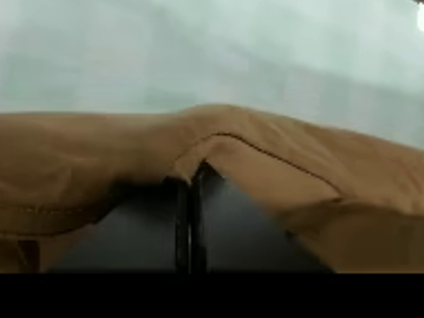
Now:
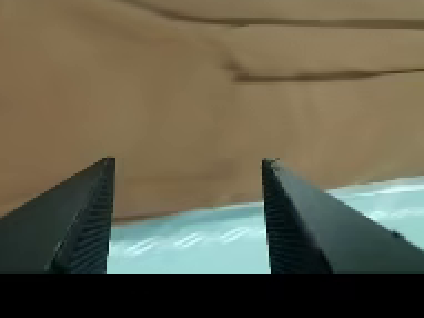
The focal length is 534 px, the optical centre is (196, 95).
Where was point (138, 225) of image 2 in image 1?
out of view
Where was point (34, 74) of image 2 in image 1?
out of view
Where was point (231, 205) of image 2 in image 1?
out of view
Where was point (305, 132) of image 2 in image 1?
out of view
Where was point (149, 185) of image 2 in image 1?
out of view
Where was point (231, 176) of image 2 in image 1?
out of view
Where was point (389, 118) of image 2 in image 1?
out of view
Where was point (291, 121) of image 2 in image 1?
out of view
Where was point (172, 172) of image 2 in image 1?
out of view
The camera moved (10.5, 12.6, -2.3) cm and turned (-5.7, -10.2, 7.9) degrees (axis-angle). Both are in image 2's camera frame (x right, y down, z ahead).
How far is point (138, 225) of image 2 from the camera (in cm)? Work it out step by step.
Same point in image 1: out of view, so can't triangulate
Depth ~ 34.4 cm
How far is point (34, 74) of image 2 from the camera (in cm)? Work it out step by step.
Same point in image 1: out of view, so can't triangulate
Depth ~ 31.3 cm
